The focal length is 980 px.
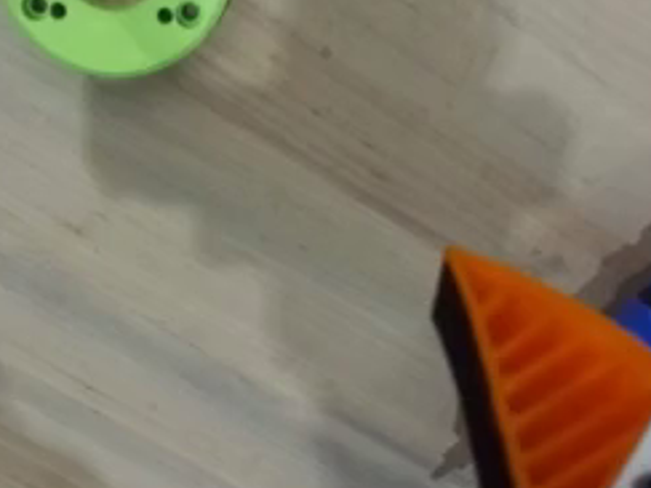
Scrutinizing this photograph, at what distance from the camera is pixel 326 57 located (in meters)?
0.390

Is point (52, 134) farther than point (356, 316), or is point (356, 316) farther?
point (356, 316)

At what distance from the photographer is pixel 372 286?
426mm

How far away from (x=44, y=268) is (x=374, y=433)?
6.58 inches

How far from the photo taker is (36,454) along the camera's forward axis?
0.441 m

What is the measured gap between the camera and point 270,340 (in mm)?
431

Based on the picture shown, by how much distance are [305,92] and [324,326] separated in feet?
0.342

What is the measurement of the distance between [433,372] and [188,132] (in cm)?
15.3

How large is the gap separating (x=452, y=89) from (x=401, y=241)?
6.7 centimetres

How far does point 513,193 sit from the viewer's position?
1.369ft

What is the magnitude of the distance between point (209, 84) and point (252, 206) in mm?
55

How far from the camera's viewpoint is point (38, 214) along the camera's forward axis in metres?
0.401

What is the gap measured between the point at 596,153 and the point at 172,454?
8.92 inches

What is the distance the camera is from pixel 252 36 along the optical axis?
38.4 centimetres

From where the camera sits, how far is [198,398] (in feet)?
1.437

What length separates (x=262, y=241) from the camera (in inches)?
16.33

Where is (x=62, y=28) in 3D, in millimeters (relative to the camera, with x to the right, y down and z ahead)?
(-99, -81, 357)

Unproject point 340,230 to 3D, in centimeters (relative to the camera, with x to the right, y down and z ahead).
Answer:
(0.5, -0.6, 41.6)

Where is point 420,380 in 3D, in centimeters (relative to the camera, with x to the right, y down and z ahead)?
(4.1, 6.1, 44.4)
